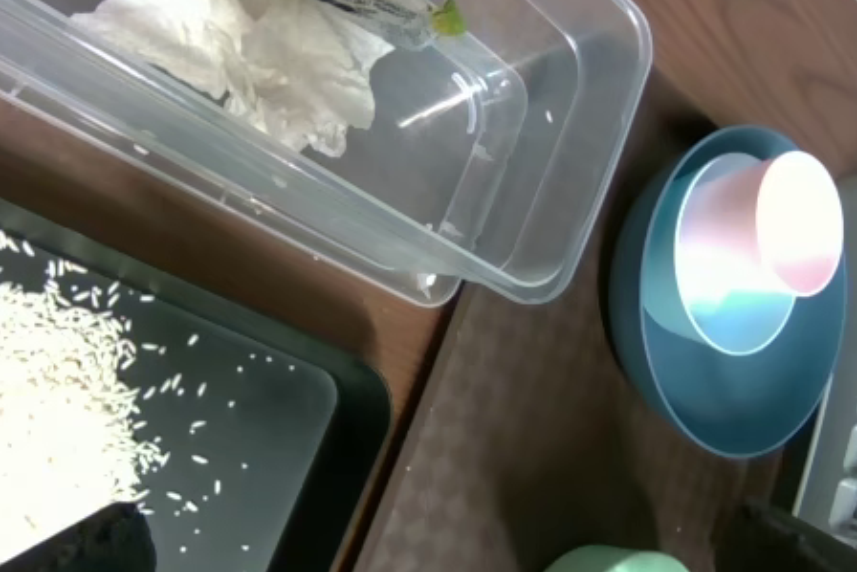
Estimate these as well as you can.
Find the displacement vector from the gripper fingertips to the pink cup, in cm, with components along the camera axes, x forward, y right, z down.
(21.5, 16.9, -7.2)
